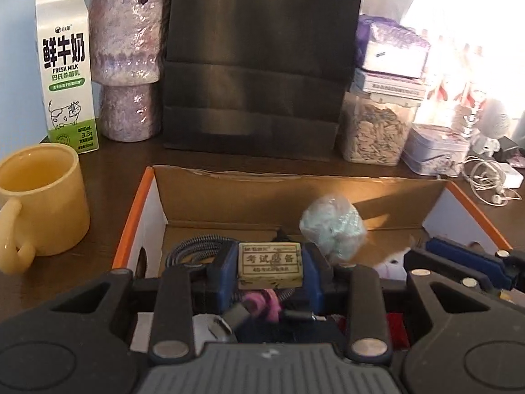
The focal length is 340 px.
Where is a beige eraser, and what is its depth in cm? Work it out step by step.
Location: (270, 263)
Edges: (269, 242), (270, 288)
Size in the image = √((270 - 269)² + (288 - 242)²) = 46 px
Actual size ≈ 1.8 cm
Depth = focal length · actual size / size in the image = 340 · 1.8 / 46 = 13.3 cm
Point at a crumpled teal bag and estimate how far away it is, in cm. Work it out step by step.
Location: (331, 226)
Edges: (309, 205), (360, 248)
Size in the image = √((360 - 309)² + (248 - 205)²) = 67 px
Actual size ≈ 6.3 cm
Depth = focal length · actual size / size in the image = 340 · 6.3 / 67 = 32.0 cm
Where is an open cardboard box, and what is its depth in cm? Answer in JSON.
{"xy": [136, 208], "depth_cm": 24.7}
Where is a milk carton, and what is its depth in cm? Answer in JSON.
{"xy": [66, 67], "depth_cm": 37.1}
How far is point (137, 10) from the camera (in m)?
0.390
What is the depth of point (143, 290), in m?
0.090
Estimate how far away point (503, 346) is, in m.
0.050
